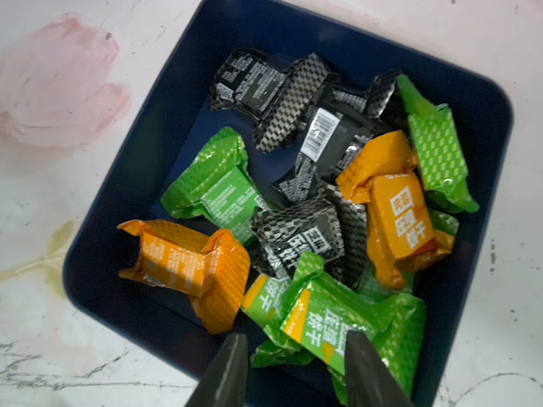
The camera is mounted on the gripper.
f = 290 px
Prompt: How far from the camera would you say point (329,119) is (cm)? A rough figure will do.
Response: roughly 16 cm

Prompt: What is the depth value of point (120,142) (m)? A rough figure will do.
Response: roughly 0.23 m

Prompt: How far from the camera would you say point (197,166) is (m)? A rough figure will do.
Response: roughly 0.21 m

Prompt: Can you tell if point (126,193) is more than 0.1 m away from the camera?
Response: yes

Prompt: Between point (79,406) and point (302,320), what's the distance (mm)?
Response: roughly 159 mm

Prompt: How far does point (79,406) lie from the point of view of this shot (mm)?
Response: roughly 203 mm

